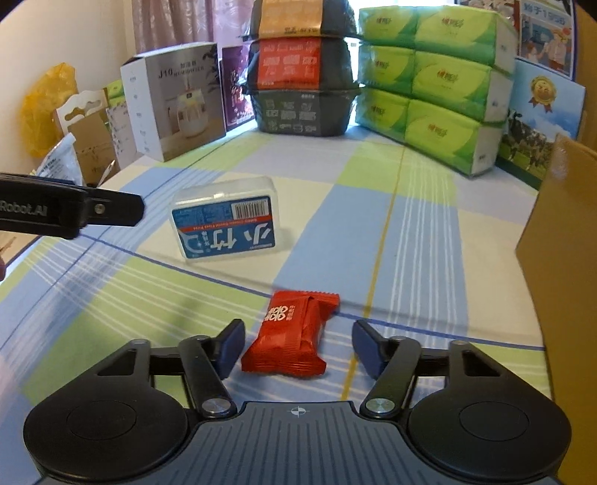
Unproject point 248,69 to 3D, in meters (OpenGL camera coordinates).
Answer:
(-0.085, 0.327, -0.399)

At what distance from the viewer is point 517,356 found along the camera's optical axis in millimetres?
144

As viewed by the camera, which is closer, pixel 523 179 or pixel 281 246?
pixel 281 246

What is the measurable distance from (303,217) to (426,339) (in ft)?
0.53

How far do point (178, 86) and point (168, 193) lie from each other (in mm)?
190

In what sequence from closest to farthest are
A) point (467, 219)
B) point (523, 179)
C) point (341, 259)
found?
point (341, 259)
point (467, 219)
point (523, 179)

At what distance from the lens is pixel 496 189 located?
1.051 feet

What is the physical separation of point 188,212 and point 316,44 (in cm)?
34.8

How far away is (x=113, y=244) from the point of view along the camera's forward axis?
24.9cm

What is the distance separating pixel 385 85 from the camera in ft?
1.30

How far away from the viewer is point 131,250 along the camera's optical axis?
0.24 m

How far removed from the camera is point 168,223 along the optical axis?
0.892 ft

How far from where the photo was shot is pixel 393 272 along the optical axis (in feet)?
0.70

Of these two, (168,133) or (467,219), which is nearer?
(467,219)

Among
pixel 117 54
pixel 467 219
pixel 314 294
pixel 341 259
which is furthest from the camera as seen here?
pixel 117 54

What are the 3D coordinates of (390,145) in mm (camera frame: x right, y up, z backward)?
(154, 190, -423)

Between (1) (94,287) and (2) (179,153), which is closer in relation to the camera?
(1) (94,287)

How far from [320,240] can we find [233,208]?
8.3 centimetres

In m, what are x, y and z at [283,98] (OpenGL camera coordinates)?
(-0.024, 0.264, -0.406)

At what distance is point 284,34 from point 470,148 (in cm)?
32.6

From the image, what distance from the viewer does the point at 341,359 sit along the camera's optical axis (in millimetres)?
160

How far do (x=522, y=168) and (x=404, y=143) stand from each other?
0.22m

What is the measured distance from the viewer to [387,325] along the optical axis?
177mm
